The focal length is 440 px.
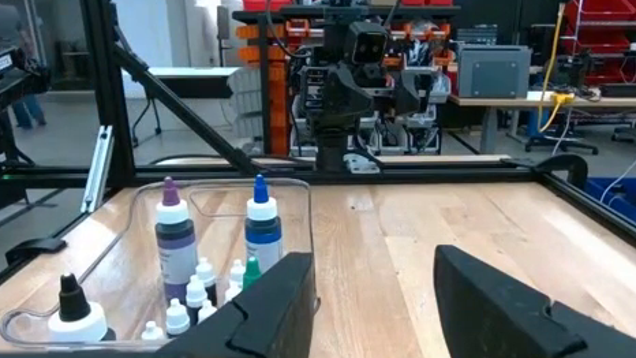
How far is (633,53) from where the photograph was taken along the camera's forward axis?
9.828 feet

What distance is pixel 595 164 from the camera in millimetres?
3078

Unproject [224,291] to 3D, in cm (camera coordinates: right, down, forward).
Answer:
(-9.6, 11.6, 45.5)

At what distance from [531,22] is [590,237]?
3434 mm

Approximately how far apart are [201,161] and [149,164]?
0.095 meters

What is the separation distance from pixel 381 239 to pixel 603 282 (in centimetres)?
24.5

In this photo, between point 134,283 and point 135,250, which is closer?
point 134,283

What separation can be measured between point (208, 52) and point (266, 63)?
5.607 feet

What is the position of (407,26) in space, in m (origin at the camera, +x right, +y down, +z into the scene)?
(0.416, -0.706, 2.046)

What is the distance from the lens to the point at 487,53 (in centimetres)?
199.8

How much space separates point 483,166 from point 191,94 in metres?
2.847

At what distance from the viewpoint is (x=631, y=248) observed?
0.523 meters

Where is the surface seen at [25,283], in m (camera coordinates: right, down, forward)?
(-0.310, 0.111, 0.471)

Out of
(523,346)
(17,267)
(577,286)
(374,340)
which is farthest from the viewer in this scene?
(17,267)

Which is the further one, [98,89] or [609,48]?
[609,48]

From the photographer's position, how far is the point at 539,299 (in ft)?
0.242

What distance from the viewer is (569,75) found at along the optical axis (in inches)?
92.76

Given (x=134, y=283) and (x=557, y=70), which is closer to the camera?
(x=134, y=283)

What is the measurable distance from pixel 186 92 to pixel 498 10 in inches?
97.74

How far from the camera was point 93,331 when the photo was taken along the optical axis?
10.18 inches

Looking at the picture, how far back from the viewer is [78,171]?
779 mm

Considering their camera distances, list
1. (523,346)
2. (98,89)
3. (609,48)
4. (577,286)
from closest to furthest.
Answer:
(523,346), (577,286), (98,89), (609,48)

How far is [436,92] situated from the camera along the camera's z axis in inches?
83.88
